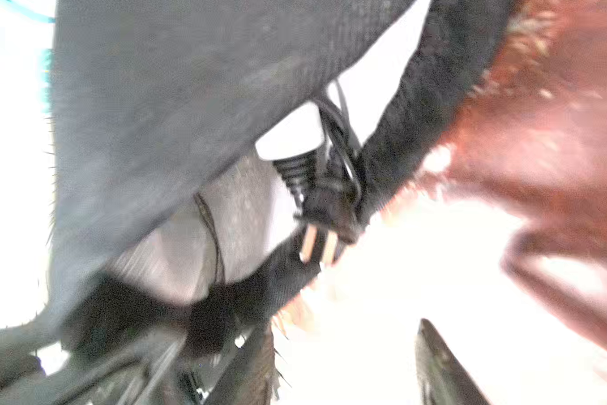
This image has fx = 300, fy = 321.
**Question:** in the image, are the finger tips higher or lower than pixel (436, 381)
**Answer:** Higher.

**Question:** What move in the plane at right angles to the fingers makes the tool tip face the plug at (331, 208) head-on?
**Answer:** 0.005m to the left and 0.007m up.

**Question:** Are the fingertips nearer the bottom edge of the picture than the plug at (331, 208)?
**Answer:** Yes.

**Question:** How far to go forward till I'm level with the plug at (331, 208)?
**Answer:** 0.054m.

